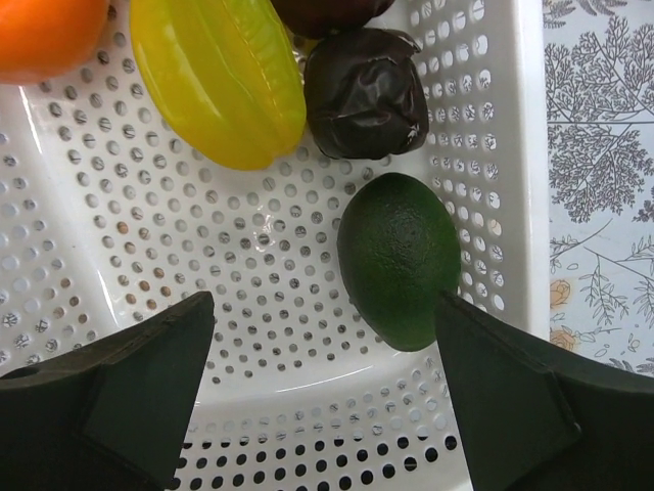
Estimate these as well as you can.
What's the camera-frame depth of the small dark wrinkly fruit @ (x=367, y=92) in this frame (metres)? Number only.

0.157

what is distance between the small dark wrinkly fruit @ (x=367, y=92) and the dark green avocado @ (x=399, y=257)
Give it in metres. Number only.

0.069

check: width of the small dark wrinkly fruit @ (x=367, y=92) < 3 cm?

no

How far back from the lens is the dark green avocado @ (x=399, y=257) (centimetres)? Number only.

17.4

